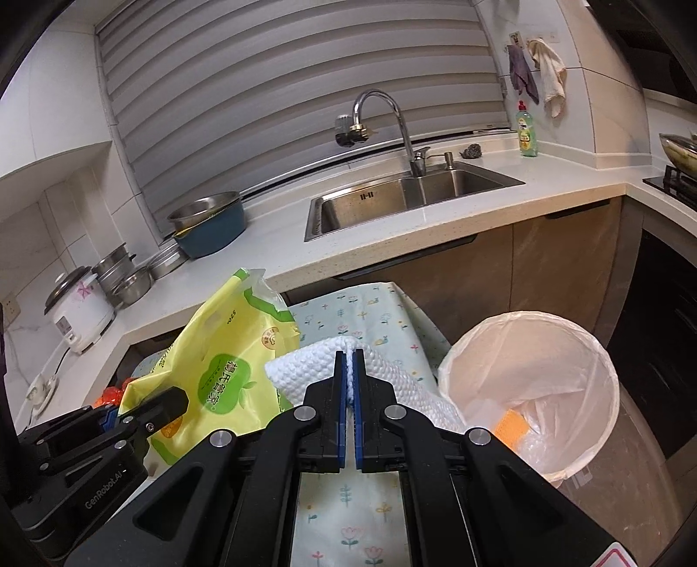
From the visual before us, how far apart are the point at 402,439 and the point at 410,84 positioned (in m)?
1.14

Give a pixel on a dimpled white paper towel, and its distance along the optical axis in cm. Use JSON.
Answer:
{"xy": [305, 371], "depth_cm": 13.3}

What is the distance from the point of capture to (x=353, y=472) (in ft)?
0.74

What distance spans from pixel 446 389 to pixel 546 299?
578mm

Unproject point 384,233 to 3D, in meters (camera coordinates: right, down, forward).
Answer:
(0.065, -0.112, 0.497)

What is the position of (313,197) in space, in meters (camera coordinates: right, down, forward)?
(-0.137, -0.356, 0.957)

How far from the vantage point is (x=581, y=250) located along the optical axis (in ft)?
1.80

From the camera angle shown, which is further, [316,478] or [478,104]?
[478,104]

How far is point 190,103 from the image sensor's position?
727 millimetres

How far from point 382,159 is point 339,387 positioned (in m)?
0.99

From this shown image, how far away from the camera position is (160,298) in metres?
0.64

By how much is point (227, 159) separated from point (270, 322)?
98.1cm

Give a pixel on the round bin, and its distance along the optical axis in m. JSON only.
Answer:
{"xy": [529, 388], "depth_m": 0.387}

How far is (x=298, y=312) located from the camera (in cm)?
49.2

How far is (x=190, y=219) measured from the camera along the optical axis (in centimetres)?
71.2

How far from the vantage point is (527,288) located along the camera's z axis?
0.60 meters

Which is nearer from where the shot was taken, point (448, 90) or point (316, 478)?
point (316, 478)

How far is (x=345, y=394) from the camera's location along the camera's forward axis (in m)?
0.10

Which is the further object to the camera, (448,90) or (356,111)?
(448,90)
